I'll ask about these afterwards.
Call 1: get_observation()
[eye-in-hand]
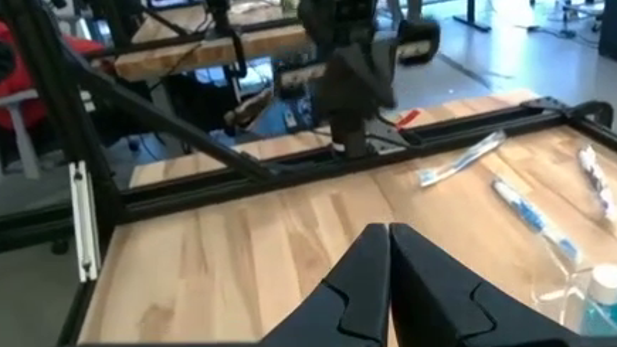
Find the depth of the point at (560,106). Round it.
about 74 cm
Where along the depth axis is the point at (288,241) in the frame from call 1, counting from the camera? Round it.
about 58 cm
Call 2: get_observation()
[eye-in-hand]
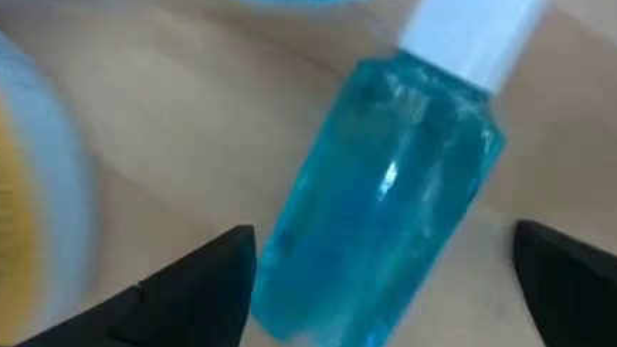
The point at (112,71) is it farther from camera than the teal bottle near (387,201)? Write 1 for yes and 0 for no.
1
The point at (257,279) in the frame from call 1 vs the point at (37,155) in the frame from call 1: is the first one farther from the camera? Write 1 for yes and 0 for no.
0
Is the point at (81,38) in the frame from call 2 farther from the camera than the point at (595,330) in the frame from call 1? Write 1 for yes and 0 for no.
0
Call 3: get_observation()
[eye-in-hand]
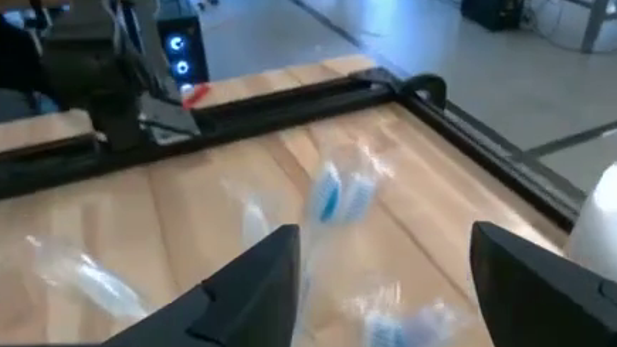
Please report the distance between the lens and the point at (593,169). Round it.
about 182 cm
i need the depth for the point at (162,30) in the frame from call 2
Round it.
about 12 cm
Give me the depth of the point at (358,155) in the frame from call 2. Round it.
about 10 cm
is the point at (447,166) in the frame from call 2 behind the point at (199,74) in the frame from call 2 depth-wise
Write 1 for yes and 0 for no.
0
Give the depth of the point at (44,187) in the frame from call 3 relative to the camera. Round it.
about 53 cm
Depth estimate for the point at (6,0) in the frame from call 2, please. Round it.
about 13 cm
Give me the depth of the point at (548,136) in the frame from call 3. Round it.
about 203 cm
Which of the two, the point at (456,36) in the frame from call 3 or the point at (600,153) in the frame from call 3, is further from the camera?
the point at (456,36) in the frame from call 3
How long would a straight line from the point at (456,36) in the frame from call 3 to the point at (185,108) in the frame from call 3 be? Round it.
about 284 cm
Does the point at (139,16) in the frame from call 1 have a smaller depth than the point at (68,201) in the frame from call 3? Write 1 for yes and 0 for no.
0
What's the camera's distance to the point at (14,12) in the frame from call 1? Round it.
about 53 cm
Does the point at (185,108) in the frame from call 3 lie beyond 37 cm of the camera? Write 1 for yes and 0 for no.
1
